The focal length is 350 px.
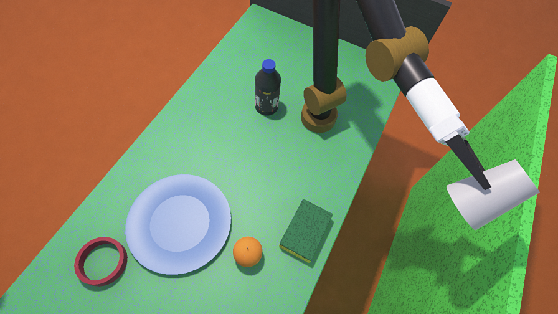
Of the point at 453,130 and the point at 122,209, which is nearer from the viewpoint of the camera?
the point at 453,130

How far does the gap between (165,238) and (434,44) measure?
1.862 m

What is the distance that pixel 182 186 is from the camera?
77.6cm

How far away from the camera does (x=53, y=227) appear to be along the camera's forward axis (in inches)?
52.93

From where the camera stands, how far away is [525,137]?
2.424 ft

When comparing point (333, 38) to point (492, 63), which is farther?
point (492, 63)

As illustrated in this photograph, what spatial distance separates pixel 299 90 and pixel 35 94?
139.1 centimetres

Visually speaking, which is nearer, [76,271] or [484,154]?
[76,271]

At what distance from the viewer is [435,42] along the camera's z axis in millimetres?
1976

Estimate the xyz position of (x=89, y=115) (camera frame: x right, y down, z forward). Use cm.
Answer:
(-87.5, -19.1, 159.3)

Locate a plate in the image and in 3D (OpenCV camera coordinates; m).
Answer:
(177, 224), at (-0.217, 0.145, 0.741)

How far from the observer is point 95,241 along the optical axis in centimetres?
69.4

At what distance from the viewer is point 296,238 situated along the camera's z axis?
71.9 centimetres

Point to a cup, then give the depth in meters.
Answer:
(494, 197), 0.472 meters

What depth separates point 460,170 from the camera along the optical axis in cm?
103.0

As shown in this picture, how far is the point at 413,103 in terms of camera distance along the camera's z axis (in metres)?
0.549

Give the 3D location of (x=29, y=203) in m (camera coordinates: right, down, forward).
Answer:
(-0.998, 0.186, 1.382)

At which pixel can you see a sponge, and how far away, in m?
(306,230), 0.728 m

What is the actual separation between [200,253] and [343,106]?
1.707 ft

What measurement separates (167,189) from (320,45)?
17.77 inches
